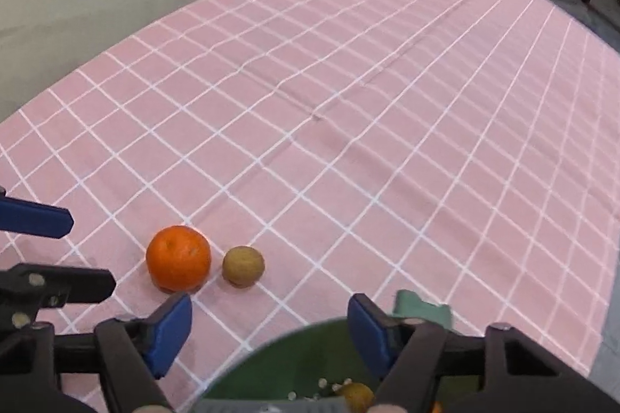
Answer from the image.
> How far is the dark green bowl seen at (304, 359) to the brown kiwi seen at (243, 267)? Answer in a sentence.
The distance from the dark green bowl to the brown kiwi is 8.4 centimetres.
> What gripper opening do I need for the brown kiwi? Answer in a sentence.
From the image, the width of the brown kiwi is estimated at 2.7 centimetres.
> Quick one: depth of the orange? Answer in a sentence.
The camera sees the orange at a depth of 24.1 centimetres.
